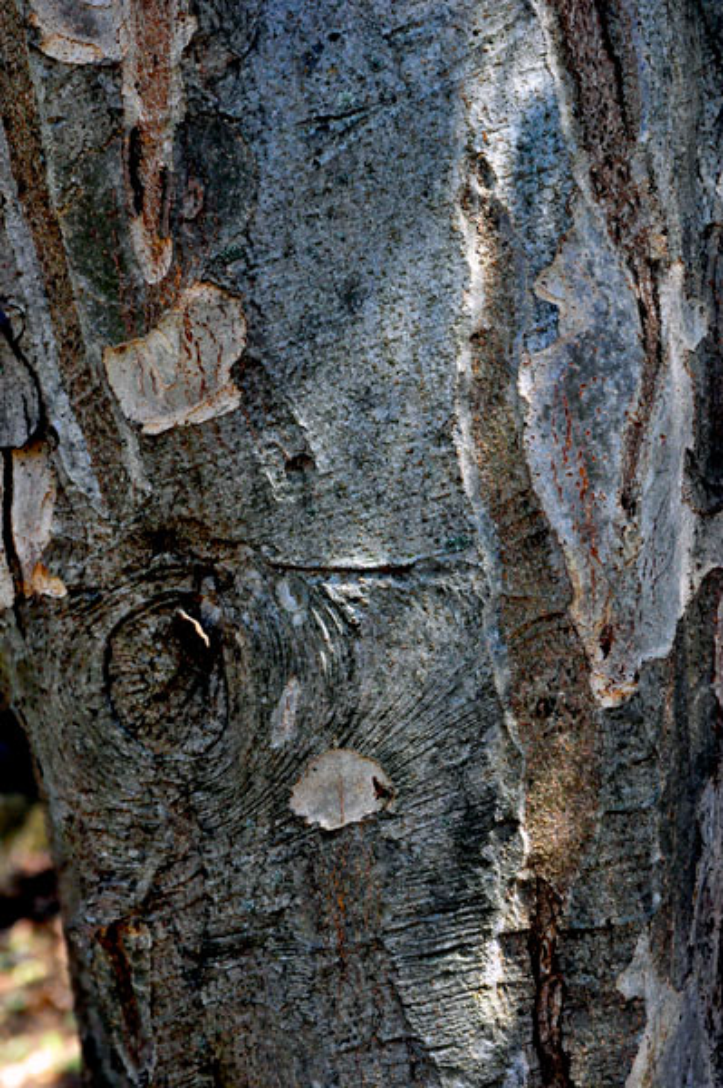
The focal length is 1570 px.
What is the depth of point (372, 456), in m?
0.580
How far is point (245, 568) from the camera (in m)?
0.596
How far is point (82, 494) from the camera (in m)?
0.611
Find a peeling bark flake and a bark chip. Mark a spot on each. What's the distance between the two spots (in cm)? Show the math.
Peeling bark flake: at (182, 363), depth ≈ 58.6 cm
Bark chip: at (341, 789), depth ≈ 60.1 cm
Offset across the image ≈ 17.2 cm
Depth offset = 60.1 − 58.6 = 1.5 cm
Distance = √(offset across the image² + depth offset²) = √(17.2² + 1.5²) = 17.3 cm
